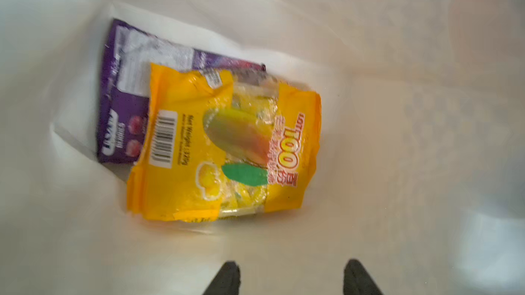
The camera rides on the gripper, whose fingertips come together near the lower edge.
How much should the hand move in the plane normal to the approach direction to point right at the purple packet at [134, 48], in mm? Left 131 millimeters / up 53 millimeters
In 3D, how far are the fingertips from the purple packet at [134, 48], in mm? About 215 millimeters
